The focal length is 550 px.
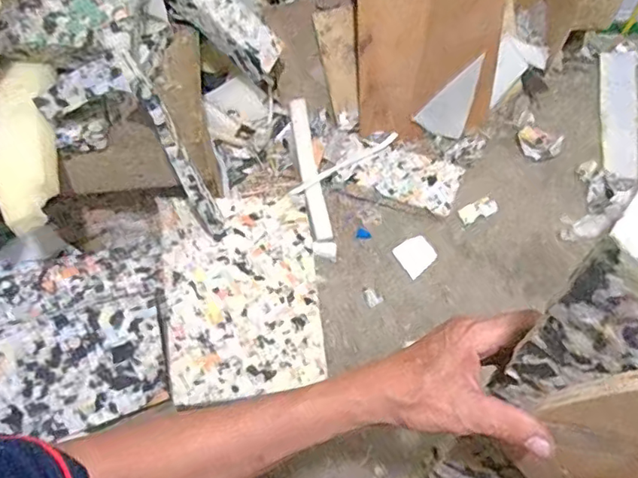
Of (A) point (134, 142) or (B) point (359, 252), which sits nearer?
(A) point (134, 142)

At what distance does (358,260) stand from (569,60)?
660 mm

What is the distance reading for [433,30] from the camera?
0.920 m

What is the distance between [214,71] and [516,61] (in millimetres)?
585

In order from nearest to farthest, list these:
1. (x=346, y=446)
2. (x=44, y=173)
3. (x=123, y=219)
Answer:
(x=44, y=173) → (x=346, y=446) → (x=123, y=219)

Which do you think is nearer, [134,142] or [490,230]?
[134,142]

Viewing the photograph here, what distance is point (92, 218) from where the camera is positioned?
886 millimetres

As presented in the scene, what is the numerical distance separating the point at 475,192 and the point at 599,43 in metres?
0.544

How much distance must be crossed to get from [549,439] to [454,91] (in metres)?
0.766

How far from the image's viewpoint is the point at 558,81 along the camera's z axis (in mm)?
1105

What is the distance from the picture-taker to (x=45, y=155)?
666 millimetres

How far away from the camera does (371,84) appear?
96.6 centimetres

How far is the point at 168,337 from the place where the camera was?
0.744 metres

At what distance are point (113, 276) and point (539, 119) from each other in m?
0.846

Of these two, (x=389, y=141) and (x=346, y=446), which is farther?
(x=389, y=141)

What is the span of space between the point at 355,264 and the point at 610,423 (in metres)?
0.619

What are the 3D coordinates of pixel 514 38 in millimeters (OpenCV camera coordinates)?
(384, -395, 1067)

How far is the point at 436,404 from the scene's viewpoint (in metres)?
0.348

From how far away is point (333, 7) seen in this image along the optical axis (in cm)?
95.9

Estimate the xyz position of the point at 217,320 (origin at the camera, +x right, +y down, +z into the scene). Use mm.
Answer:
(-142, 114, 769)

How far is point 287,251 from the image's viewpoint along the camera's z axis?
83.7cm

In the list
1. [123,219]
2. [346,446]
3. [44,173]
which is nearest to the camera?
[44,173]

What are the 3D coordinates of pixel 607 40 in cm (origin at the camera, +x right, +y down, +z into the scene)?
(64.4, -44.5, 120.5)
